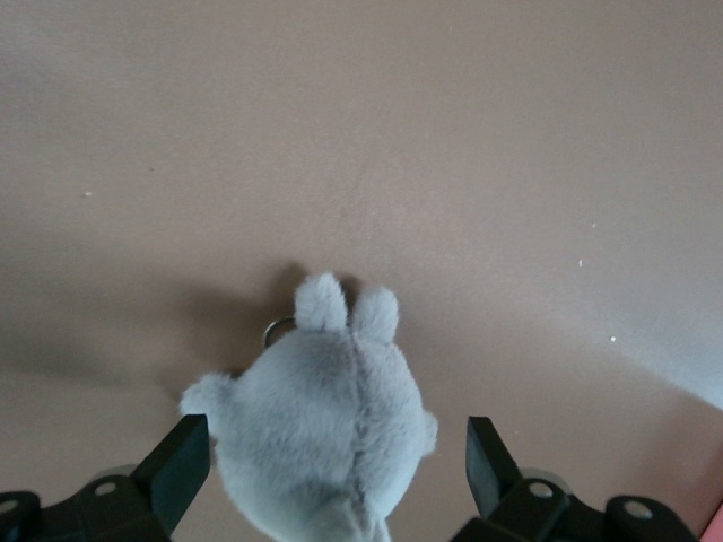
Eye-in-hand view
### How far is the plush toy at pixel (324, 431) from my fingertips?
Approximately 0.9 cm.

